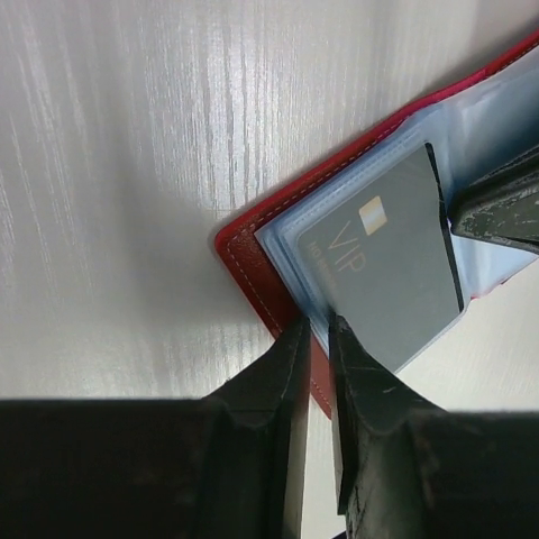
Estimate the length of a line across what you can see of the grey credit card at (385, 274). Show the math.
Physical span ≈ 5.2 cm
Opposite edges: (335, 310), (448, 230)
Apparent span = sqrt((448 - 335)^2 + (310 - 230)^2) = 138 px
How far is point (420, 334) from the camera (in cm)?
17.9
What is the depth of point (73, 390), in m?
0.122
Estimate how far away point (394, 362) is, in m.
0.179
